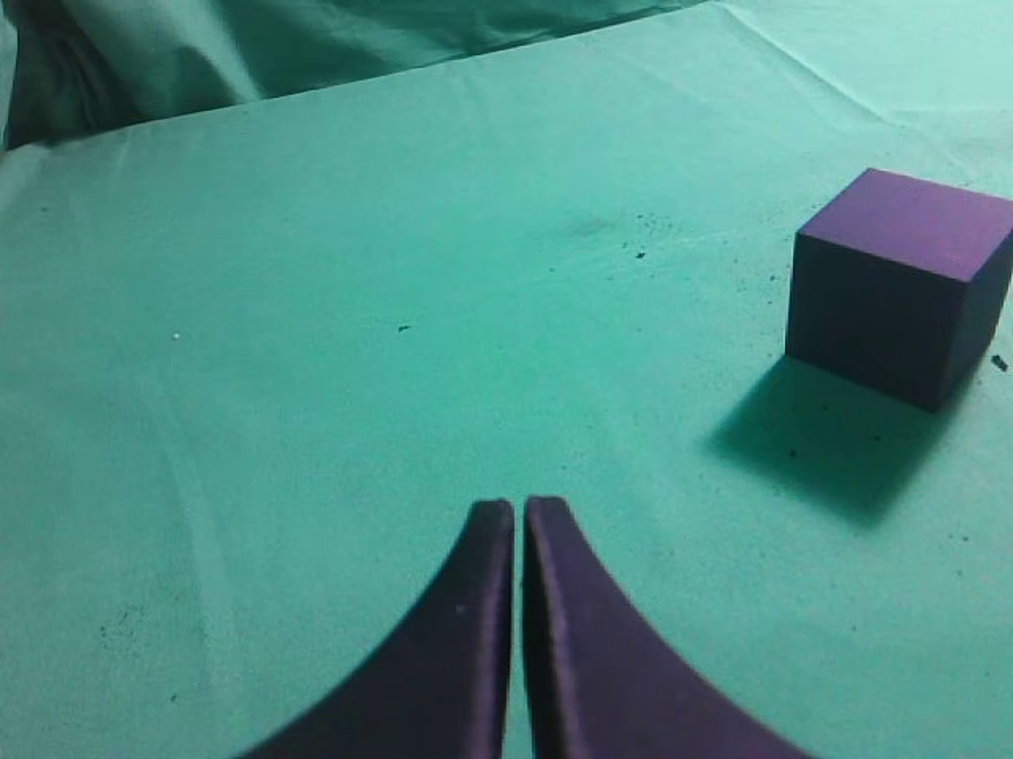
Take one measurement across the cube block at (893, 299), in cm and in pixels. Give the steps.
True span: about 8.0 cm
Opposite edges: (873, 388), (922, 180)
Span in pixels = sqrt((922 - 873)^2 + (388 - 180)^2) = 214 px
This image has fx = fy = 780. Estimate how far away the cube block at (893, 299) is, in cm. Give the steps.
Distance from the camera = focal length * true span / span in pixels = 780 * 8.0 / 214 = 29.2 cm
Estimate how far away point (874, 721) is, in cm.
21.2
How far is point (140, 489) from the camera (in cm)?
32.9
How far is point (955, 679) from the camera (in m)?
0.218
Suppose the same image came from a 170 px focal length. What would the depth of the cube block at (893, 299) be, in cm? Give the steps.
Distance from the camera = focal length * true span / span in pixels = 170 * 8.0 / 214 = 6.4 cm
